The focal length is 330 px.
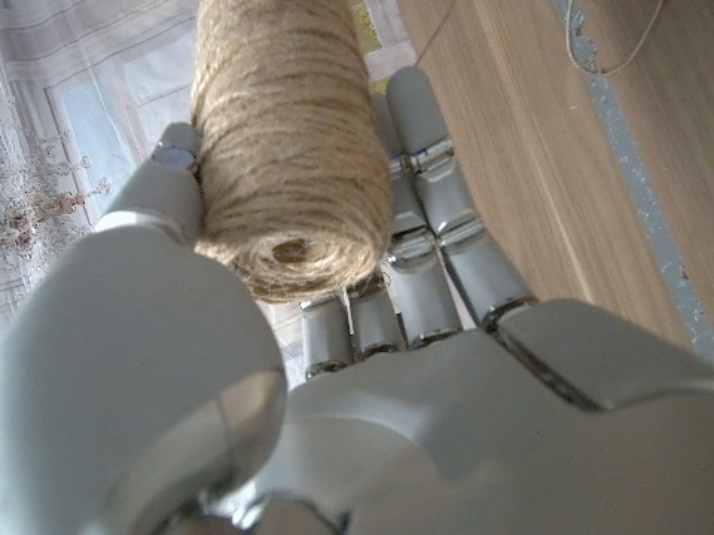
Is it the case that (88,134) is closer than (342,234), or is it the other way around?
(342,234)

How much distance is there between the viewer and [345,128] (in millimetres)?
91

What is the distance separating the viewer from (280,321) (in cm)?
50.8

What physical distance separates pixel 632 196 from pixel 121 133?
0.673 metres

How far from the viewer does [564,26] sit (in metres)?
0.316

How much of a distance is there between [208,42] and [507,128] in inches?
15.97

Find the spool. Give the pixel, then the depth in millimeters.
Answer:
(287, 134), 86 millimeters

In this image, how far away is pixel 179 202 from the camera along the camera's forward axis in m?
0.077

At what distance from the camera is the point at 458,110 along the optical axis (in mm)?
509

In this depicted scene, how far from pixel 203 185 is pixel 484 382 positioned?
0.270ft

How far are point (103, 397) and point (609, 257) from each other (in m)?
0.418

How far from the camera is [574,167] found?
35.6 cm

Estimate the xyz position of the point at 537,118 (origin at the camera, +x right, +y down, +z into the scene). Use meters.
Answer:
(0.183, -0.142, 0.379)

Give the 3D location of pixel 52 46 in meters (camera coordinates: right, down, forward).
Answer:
(-0.531, -0.355, 0.514)

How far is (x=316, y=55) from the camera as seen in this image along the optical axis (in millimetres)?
93

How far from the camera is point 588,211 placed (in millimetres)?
361

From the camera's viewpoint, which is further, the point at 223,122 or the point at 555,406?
the point at 223,122

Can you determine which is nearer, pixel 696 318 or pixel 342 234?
pixel 342 234
